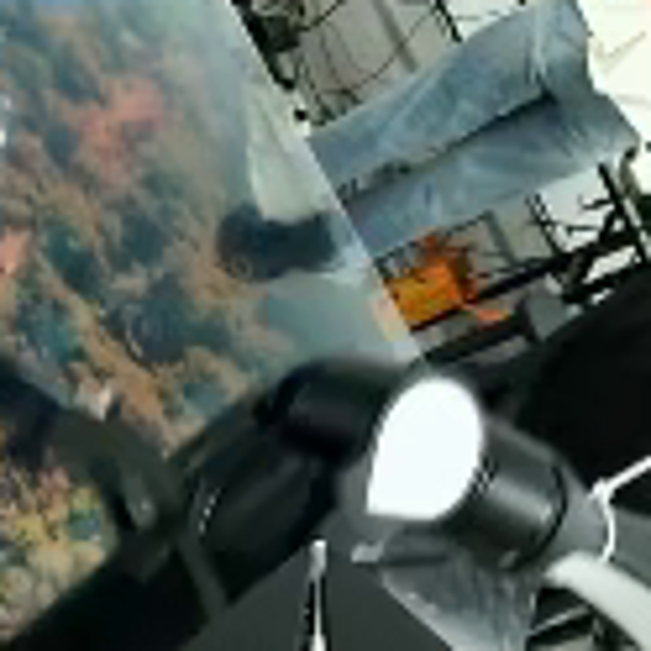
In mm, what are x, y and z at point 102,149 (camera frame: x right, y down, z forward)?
(-158, -124, 901)

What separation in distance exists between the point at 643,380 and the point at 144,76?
1.021m

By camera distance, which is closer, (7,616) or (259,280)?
(7,616)

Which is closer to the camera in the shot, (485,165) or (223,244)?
(223,244)

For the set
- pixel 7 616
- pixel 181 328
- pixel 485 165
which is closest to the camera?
pixel 7 616

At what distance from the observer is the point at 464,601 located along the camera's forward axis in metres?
1.198

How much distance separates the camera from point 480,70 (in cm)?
230.2

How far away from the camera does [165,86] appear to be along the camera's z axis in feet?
3.339

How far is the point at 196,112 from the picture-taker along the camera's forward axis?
3.438 feet

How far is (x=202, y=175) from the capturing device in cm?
101.5

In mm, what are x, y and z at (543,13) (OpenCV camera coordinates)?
(380, -544, 2242)

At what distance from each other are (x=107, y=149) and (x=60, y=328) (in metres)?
0.178

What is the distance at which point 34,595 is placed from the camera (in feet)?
2.234

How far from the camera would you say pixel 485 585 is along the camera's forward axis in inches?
49.55

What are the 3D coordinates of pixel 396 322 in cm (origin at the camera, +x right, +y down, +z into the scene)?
(7.0, -0.2, 125.6)

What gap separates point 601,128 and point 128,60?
1460mm

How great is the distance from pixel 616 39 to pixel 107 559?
5.526 ft

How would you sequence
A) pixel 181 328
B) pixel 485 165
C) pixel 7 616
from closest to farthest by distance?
1. pixel 7 616
2. pixel 181 328
3. pixel 485 165

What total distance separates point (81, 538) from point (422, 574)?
18.89 inches

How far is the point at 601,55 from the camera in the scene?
7.189ft

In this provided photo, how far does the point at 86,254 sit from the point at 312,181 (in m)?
0.405

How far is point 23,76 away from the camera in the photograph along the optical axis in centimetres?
84.8
